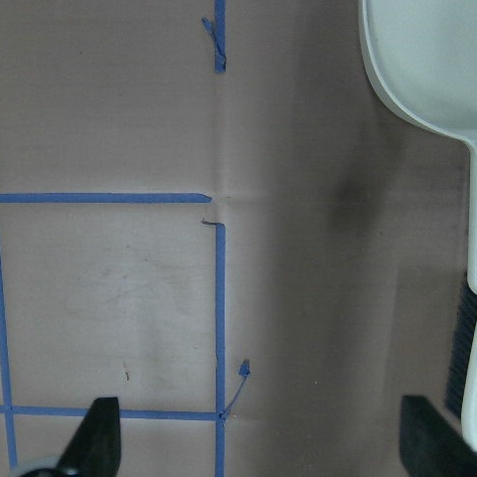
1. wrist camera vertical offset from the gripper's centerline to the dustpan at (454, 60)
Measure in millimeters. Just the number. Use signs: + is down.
-196
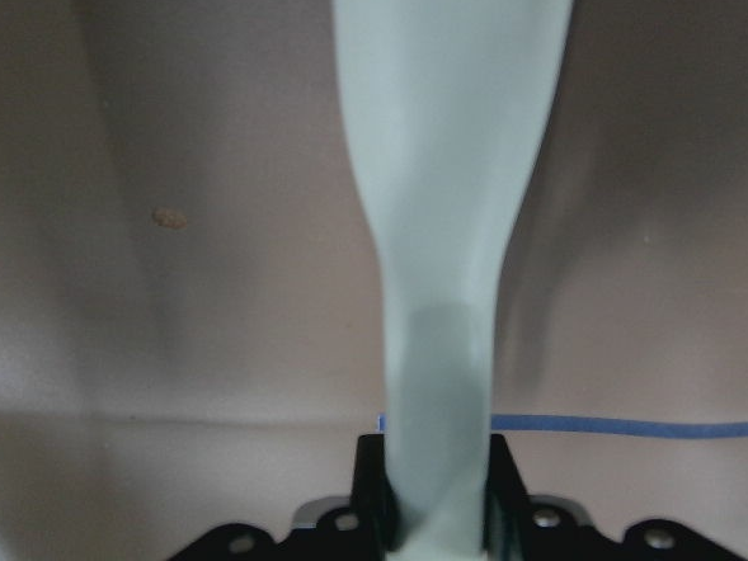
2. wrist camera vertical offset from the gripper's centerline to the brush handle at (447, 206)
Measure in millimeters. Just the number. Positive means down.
-72
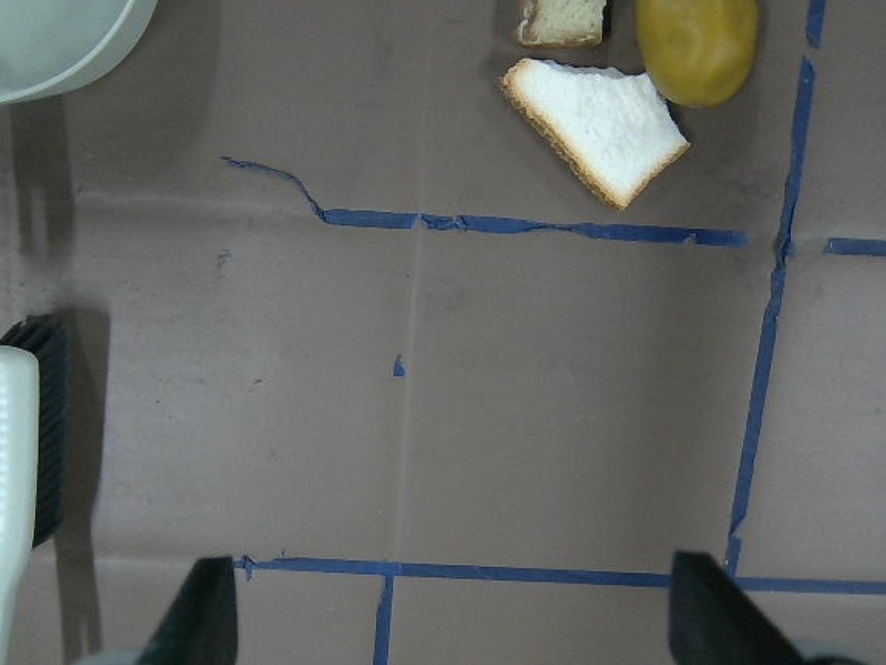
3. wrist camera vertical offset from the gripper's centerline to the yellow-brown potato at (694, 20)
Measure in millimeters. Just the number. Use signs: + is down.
-191
